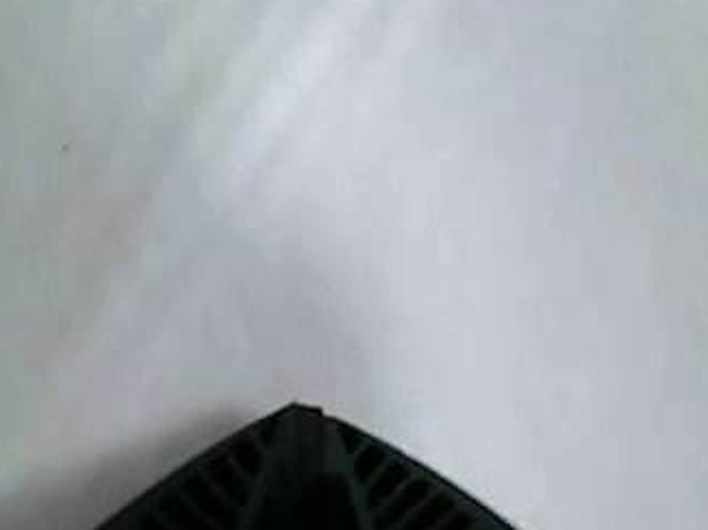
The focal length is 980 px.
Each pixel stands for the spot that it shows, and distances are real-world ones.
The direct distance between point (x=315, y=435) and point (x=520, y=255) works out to 4.0 cm.
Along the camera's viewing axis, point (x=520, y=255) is 13.8 cm out.
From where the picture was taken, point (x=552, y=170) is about 14.0 cm away.
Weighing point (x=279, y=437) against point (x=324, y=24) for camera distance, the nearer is point (x=279, y=437).
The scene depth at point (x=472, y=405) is 13.6 cm.
